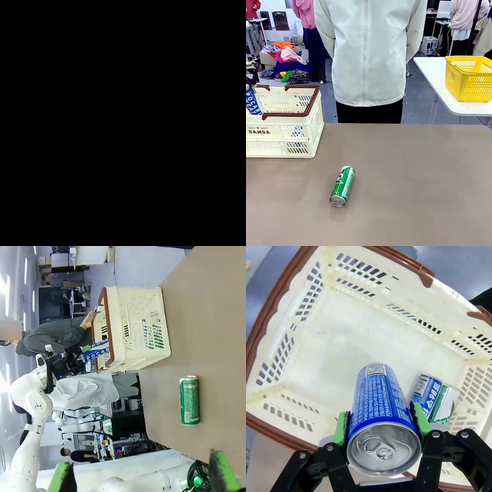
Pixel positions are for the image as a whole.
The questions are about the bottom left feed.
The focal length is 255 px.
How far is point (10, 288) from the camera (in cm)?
443.8
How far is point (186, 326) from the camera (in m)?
0.709
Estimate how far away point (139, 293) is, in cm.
81.3
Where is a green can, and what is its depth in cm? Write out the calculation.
Location: (190, 399)
Edges: (189, 375), (190, 425)
Size in pixels = sqrt((190 - 189)**2 + (425 - 375)**2) = 50 px
True size ~ 13.5 cm
Depth = focal length * true size / size in pixels = 255 * 13.5 / 50 = 68.8 cm
